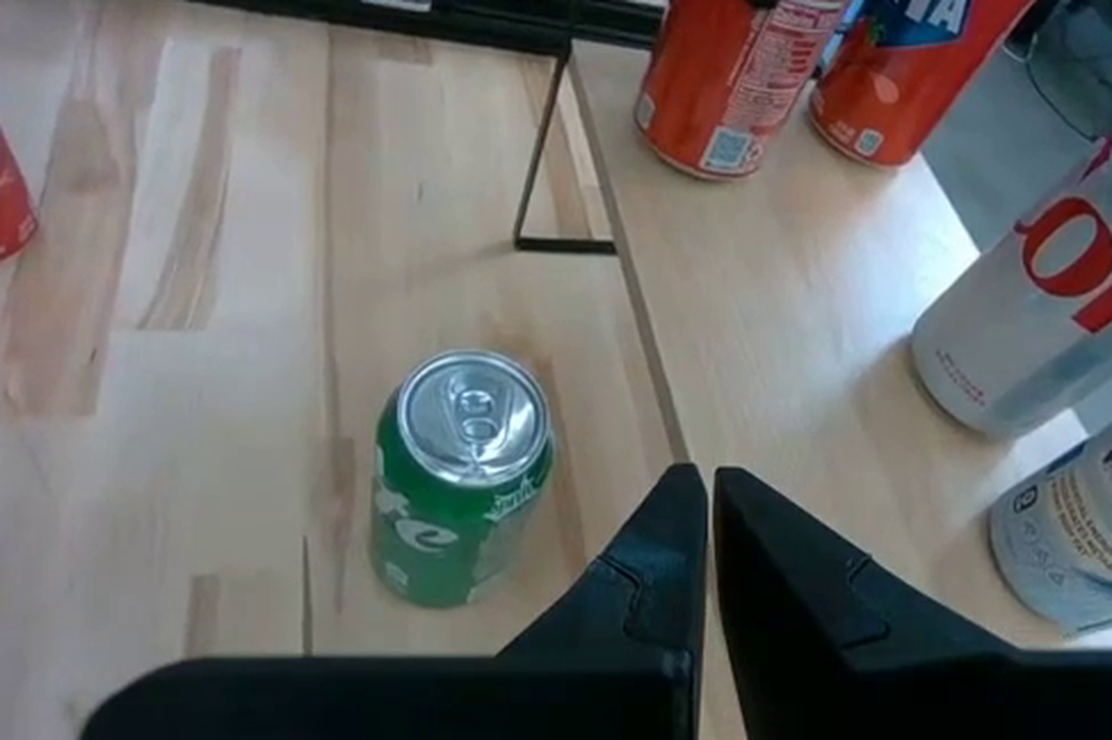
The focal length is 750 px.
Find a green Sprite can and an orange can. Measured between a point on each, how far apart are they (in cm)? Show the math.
Green Sprite can: at (462, 441), depth: about 25.2 cm
Orange can: at (752, 21), depth: about 27.0 cm
Gap across the image: about 18.2 cm
Depth gap = 27.0 - 25.2 = 1.8 cm
Straight-line distance = sqrt(gap across the image^2 + depth gap^2) = sqrt(18.2^2 + 1.8^2) = 18.3 cm
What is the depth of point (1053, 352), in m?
0.255
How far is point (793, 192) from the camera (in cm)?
35.4
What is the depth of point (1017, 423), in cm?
28.5
